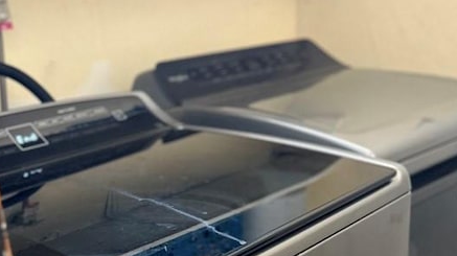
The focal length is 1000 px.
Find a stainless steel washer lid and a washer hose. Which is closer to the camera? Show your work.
Stainless steel washer lid: at (154, 198), depth ≈ 202.0 cm
Washer hose: at (15, 76), depth ≈ 232.7 cm
Depths: 202.0 < 232.7
Answer: stainless steel washer lid
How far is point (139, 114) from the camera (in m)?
2.469
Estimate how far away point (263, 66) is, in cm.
291.9
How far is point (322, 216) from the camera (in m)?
1.978
